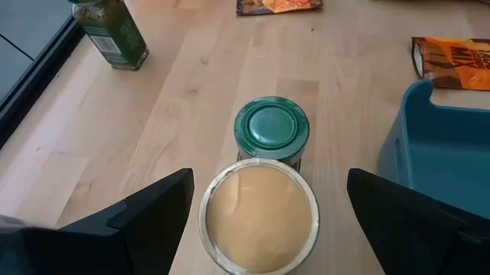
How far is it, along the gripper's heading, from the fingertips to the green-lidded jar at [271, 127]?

Close to 4.2 centimetres.

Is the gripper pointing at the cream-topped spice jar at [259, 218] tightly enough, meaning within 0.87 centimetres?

no

